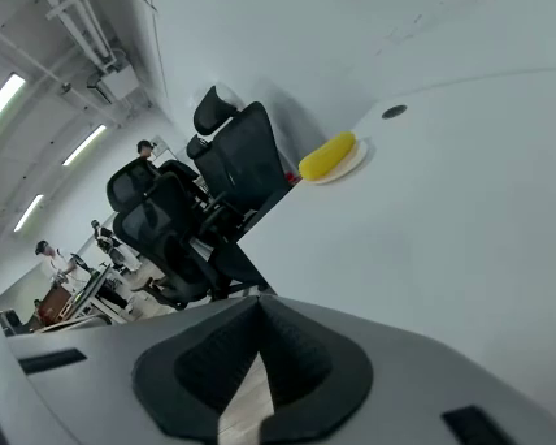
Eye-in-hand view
Does the camera see the corn at (329, 159) at a greater distance than the point at (403, 298)? Return a boolean.
True

Does the camera see the point at (289, 39) at a greater distance than the point at (213, 91)? Return a boolean.
False

Does the camera see the point at (302, 134) at a greater distance than the point at (92, 74)? Return a boolean.
False

Does the camera see the point at (390, 111) at a greater distance than the point at (356, 103)? Return a boolean.
False

how far between the corn at (329, 159) and the point at (390, 111)
Give it in mm.
Roughly 259 millimeters.

